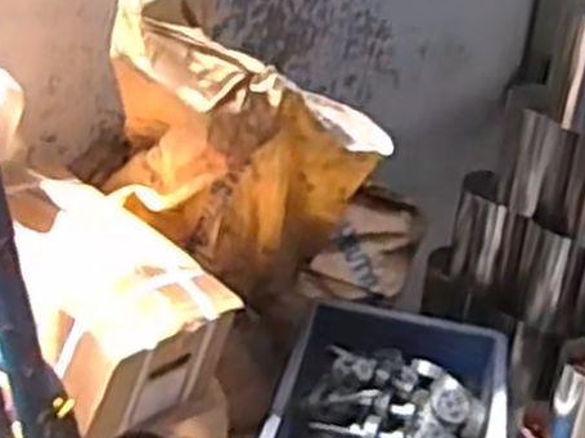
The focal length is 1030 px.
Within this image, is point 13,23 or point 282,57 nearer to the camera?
point 13,23

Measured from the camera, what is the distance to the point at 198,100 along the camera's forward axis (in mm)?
1116

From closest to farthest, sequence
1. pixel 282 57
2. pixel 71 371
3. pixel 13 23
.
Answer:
1. pixel 71 371
2. pixel 13 23
3. pixel 282 57

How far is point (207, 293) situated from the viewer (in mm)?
1219

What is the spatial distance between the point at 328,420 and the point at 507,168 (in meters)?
0.44

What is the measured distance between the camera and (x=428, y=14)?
2.20 meters

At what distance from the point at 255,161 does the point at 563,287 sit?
0.52 meters

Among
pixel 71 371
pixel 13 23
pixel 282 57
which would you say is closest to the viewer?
pixel 71 371

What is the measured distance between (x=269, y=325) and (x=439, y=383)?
0.870ft

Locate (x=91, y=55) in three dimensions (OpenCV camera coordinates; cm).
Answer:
(-28.6, -23.3, 145.3)

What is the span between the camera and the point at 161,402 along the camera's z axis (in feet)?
3.90

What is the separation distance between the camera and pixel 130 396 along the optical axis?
1.12 m

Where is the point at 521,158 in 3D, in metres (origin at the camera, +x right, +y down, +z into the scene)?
(0.324, -0.086, 1.455)

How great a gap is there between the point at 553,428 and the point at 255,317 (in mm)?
443

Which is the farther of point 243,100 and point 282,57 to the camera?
point 282,57

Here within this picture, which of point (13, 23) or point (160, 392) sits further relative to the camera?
point (13, 23)

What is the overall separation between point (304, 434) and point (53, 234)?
0.44 metres

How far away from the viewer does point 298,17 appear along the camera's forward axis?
1801mm

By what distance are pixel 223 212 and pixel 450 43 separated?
1.12 meters

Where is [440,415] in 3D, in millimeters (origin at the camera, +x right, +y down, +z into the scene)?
(192, 254, 1362)

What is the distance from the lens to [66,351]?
1098 millimetres

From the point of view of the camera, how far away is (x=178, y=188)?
128.9 cm

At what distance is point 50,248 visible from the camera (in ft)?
3.81
